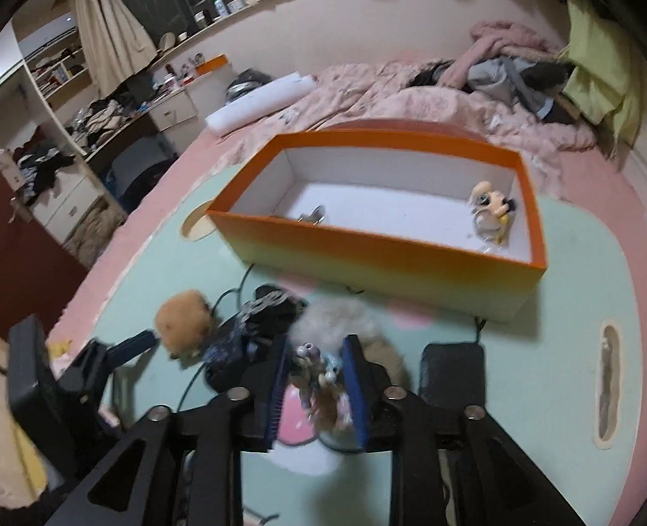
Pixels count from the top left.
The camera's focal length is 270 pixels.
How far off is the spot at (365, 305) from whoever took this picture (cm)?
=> 18.9 cm
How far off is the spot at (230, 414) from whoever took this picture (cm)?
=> 6.3 cm
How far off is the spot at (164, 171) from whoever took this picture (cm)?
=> 139.7 cm
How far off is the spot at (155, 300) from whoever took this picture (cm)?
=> 24.6 cm
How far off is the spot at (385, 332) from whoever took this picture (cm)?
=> 17.3 cm
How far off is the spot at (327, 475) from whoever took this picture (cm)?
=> 12.2 cm
